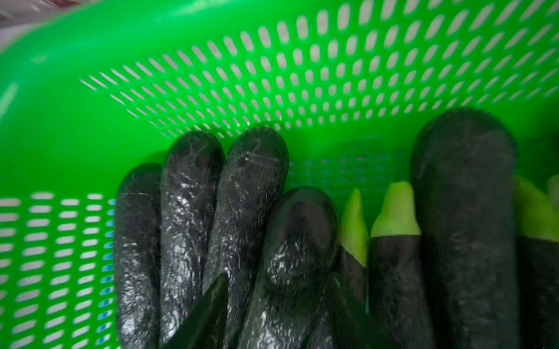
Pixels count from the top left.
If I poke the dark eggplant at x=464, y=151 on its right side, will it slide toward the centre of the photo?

Yes.

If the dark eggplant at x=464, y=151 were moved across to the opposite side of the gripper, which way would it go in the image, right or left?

Left.

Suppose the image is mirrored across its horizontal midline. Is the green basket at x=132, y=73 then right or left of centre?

Left.

